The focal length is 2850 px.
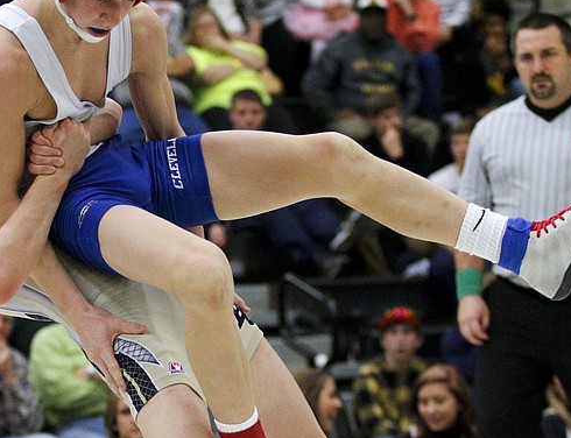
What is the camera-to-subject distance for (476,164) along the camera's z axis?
9220mm

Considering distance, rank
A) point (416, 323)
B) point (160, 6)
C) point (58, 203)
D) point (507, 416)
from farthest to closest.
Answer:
1. point (160, 6)
2. point (416, 323)
3. point (507, 416)
4. point (58, 203)

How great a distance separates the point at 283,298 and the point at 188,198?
7.14 m

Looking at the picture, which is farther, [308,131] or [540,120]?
[308,131]

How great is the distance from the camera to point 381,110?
49.2ft

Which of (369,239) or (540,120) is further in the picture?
(369,239)

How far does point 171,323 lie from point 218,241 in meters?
6.97

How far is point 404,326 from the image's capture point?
1252 centimetres

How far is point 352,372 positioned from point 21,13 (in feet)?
24.8

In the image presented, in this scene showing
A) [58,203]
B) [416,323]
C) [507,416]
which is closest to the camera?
[58,203]

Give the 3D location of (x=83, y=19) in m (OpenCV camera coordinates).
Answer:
(-0.43, -0.42, 6.04)

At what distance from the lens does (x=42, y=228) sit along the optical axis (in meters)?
6.15

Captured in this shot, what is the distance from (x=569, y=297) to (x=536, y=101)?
2.28 ft

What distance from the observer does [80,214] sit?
622cm

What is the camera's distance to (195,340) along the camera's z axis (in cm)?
600

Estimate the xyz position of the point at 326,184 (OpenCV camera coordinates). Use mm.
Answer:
(92, -76, 6332)

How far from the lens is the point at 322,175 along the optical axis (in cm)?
631

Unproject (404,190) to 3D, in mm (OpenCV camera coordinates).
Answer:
(266, -64, 6343)

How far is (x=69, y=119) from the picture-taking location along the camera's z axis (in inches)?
248

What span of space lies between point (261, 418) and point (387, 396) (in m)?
5.69

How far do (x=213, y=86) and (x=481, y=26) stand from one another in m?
3.42

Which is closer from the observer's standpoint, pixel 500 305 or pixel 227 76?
pixel 500 305

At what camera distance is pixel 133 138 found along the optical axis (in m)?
12.9
